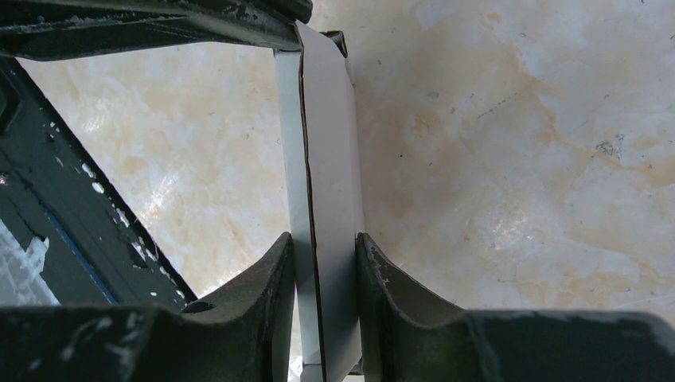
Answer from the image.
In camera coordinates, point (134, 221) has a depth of 10.5 inches.
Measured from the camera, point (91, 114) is 10.3 inches away.
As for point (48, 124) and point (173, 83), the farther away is point (48, 124).
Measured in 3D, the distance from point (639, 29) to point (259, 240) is 9.1 inches.
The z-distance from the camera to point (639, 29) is 6.0 inches.
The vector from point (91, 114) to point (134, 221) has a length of 3.5 inches.
